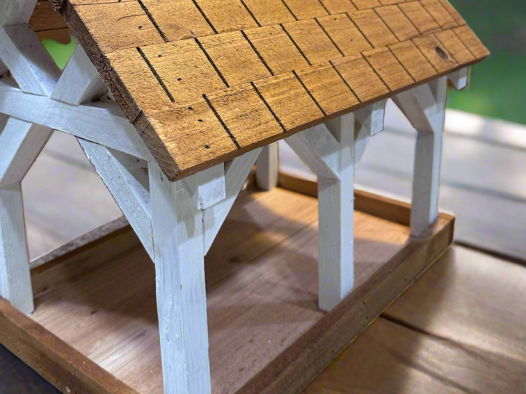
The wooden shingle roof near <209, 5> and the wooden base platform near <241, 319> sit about 0.266 m from each other.
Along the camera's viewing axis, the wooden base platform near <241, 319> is 0.632 m out.
